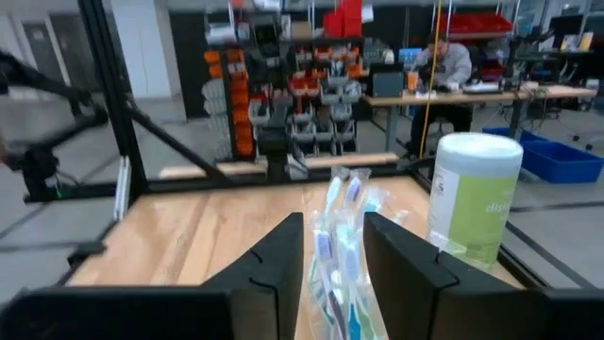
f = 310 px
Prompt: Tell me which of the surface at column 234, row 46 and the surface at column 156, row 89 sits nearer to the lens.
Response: The surface at column 234, row 46

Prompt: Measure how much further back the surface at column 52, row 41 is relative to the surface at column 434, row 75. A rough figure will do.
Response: About 6 ft

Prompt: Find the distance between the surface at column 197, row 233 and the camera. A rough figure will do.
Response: About 2 ft

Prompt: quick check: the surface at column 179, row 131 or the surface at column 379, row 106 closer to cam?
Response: The surface at column 379, row 106

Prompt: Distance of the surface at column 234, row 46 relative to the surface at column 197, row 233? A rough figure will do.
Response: About 7 ft

